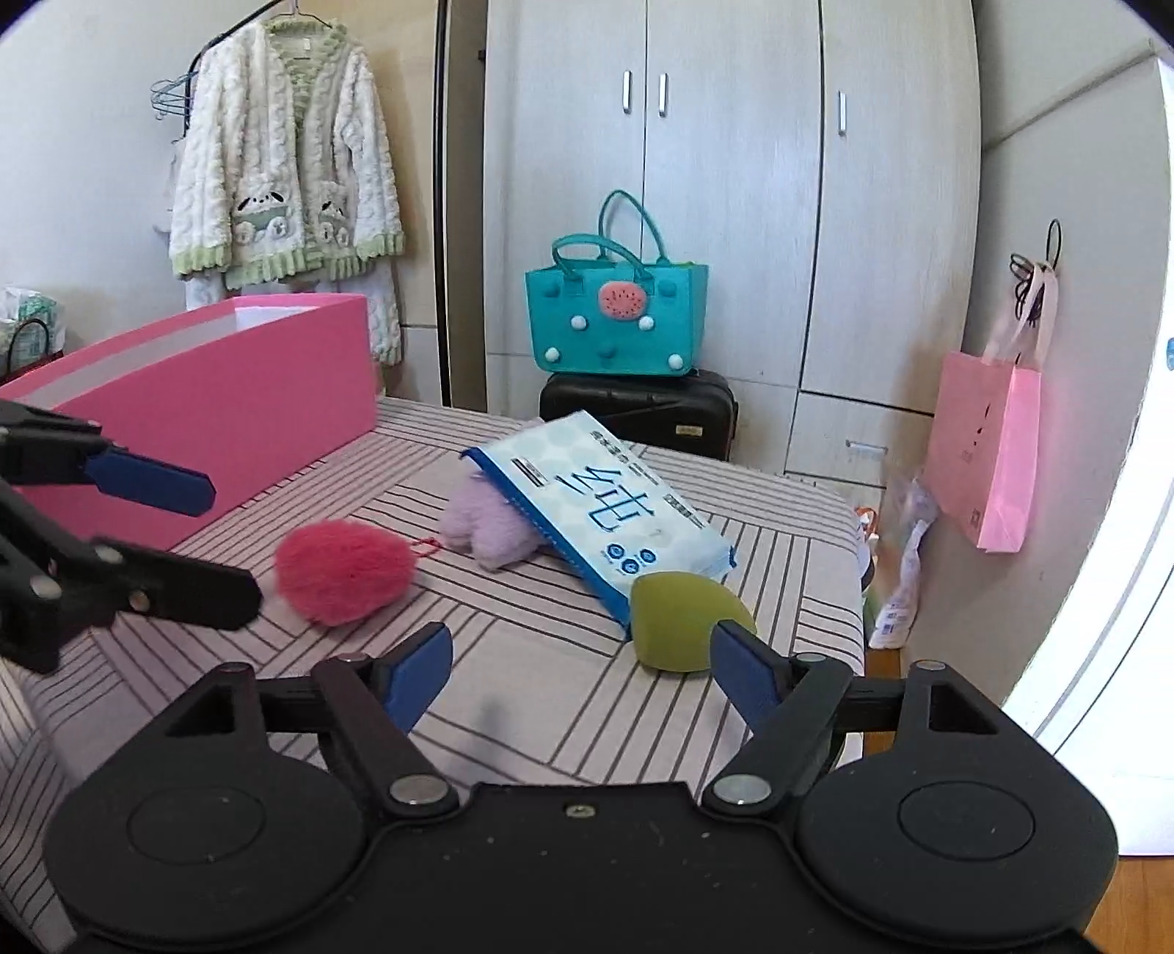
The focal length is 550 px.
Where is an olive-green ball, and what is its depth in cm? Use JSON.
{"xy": [679, 621], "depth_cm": 19.6}
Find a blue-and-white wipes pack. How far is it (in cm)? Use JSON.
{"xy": [602, 514], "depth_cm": 25.8}
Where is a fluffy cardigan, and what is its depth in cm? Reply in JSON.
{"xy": [287, 155], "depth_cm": 85.0}
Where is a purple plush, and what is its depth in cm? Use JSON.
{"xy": [485, 525], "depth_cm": 26.3}
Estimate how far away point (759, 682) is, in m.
0.107
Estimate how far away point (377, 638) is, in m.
0.220
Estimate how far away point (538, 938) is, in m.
0.035
